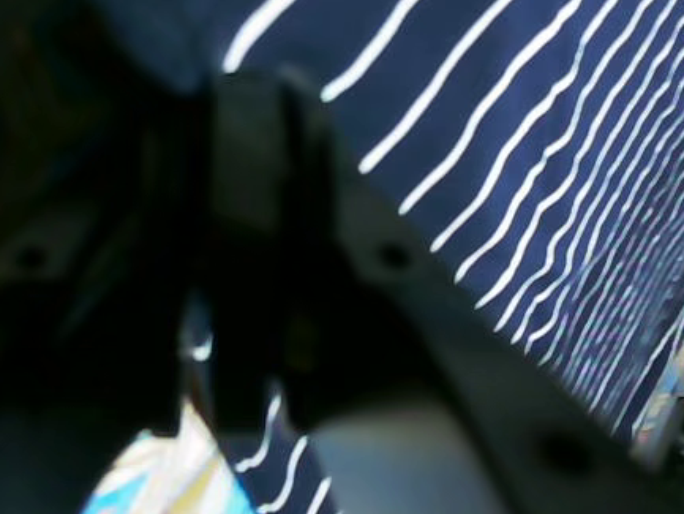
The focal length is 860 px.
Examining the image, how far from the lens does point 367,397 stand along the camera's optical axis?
0.283ft

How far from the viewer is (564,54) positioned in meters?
0.244

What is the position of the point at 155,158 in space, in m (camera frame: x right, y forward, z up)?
(-0.022, 0.096, 0.011)

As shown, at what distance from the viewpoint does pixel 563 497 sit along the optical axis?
64 mm

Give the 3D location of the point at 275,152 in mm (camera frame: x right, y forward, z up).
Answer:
(-8, 97, 12)

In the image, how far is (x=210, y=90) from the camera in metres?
0.105

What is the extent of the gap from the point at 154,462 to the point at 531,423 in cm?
10.1

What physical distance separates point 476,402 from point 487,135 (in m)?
0.158

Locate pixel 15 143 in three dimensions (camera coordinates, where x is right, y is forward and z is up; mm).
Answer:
(-39, 98, 14)

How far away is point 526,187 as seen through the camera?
268 millimetres

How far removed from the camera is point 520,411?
0.232ft

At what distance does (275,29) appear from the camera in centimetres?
12.8

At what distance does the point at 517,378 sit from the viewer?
74 mm

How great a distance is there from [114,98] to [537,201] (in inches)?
7.90

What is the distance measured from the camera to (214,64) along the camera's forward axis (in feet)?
0.379
